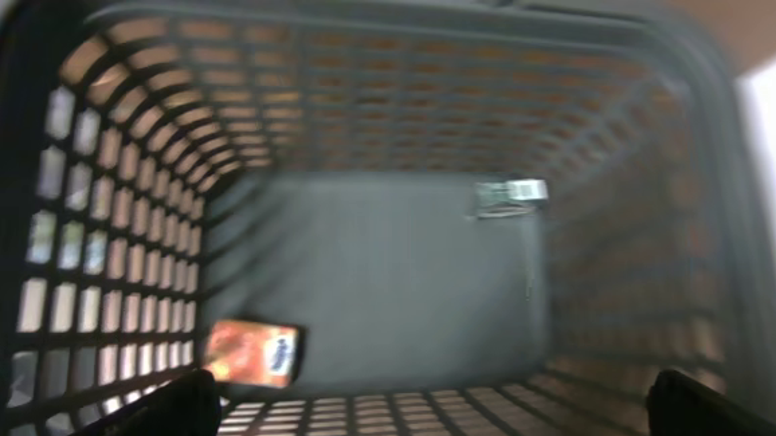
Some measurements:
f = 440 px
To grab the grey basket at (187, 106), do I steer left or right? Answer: Left, that's it.
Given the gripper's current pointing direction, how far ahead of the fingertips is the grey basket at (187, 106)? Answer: The grey basket at (187, 106) is 0.266 meters ahead.
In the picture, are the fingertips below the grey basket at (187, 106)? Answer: Yes.
